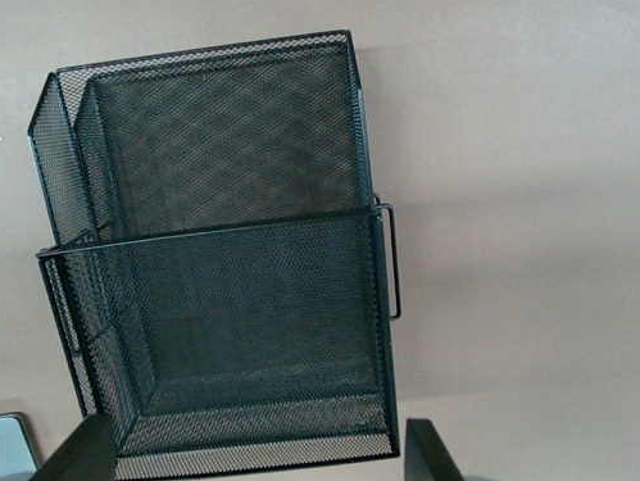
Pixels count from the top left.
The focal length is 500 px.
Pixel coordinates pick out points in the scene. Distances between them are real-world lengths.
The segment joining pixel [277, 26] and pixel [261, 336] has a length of 30.9 centimetres.
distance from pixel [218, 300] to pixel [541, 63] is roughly 39.0 centimetres
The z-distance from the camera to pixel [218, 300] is 51.4 centimetres.
